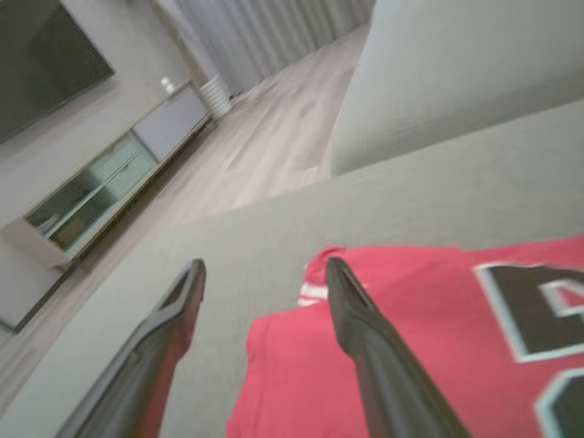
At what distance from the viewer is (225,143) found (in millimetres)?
2340

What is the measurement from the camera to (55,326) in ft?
4.635

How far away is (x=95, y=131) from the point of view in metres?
2.259

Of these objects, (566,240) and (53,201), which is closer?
(566,240)

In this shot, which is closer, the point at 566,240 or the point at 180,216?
the point at 566,240

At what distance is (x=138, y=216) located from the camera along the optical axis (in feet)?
6.906

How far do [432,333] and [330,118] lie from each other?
62.49 inches

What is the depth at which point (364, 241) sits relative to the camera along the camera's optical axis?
0.823ft

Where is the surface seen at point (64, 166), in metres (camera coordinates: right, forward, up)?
(-1.628, 2.010, 0.381)

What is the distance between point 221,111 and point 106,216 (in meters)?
1.789

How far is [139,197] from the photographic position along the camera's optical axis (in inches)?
97.51

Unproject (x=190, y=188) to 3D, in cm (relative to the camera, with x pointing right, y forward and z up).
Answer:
(-67.6, 196.5, 20.6)

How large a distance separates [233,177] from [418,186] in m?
1.501

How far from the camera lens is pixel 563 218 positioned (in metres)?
0.187

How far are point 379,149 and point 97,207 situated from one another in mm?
1993

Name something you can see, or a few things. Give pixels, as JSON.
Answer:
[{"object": "garment", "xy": [418, 347]}]

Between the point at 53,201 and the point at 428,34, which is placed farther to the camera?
the point at 53,201

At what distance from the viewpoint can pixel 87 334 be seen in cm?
38.0
